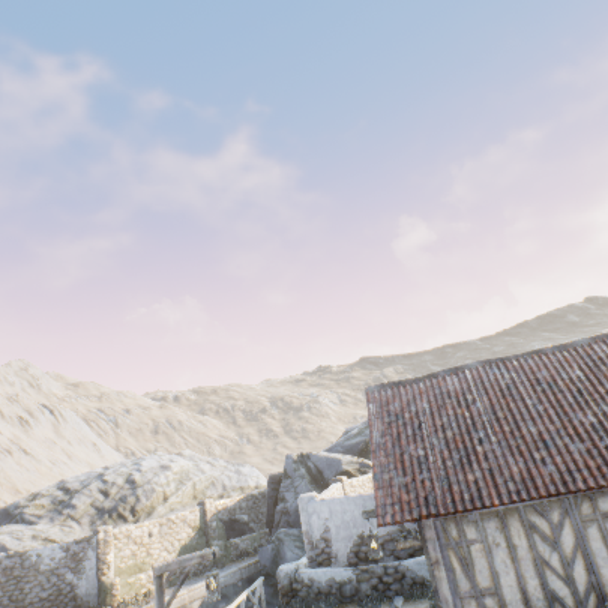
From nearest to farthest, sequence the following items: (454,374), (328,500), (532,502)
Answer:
(532,502), (454,374), (328,500)

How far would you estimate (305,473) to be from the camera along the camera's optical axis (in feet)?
93.6

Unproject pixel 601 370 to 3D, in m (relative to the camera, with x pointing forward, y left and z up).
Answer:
(12.09, -7.47, -1.60)

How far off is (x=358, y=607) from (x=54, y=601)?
597 inches

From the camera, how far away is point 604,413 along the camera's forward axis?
36.3 feet

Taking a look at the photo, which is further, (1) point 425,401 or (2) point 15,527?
(2) point 15,527

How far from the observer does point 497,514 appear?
1030cm

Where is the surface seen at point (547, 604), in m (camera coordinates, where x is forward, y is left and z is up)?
(9.78, -4.71, -5.71)

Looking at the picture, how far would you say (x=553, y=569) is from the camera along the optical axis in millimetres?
9829

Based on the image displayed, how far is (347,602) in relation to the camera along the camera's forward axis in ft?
53.9

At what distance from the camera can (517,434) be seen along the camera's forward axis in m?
11.4

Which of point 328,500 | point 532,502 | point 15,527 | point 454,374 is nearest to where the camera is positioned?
point 532,502

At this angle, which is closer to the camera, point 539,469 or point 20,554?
point 539,469

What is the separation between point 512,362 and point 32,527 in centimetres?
2791

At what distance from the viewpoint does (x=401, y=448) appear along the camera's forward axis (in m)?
12.2

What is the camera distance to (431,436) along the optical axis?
12175 mm

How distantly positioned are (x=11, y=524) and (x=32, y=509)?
6.08 ft

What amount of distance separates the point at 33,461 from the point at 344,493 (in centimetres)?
5714

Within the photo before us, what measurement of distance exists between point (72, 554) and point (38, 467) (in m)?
48.2

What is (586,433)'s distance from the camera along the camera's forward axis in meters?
10.8

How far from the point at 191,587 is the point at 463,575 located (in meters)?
16.4

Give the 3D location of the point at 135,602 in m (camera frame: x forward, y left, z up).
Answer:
(22.68, 7.31, -12.92)

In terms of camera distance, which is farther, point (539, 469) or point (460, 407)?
point (460, 407)
